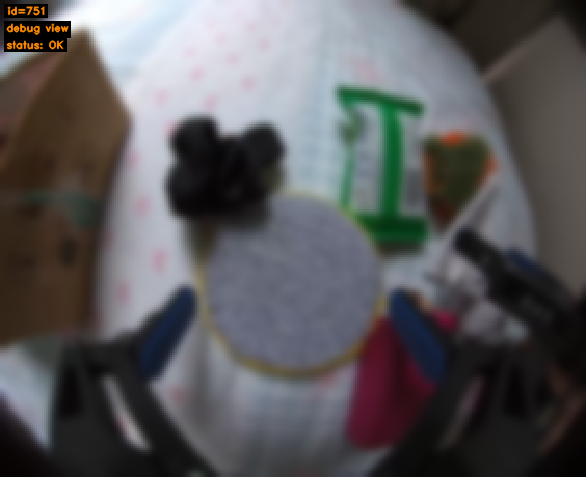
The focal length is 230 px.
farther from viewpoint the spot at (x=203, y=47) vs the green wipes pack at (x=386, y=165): the spot at (x=203, y=47)
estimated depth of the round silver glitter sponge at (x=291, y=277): 4.9 inches
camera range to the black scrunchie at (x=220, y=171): 3.9 inches
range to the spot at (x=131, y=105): 5.2 inches
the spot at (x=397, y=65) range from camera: 8.0 inches
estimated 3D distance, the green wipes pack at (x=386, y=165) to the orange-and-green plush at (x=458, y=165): 2.3 inches
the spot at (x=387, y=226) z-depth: 5.3 inches
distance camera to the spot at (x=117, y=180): 4.7 inches
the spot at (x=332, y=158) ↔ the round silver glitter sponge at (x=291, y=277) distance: 3.4 inches
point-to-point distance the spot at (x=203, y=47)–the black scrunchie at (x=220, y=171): 6.5 inches
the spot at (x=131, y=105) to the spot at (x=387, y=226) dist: 8.6 inches
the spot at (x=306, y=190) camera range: 5.7 inches
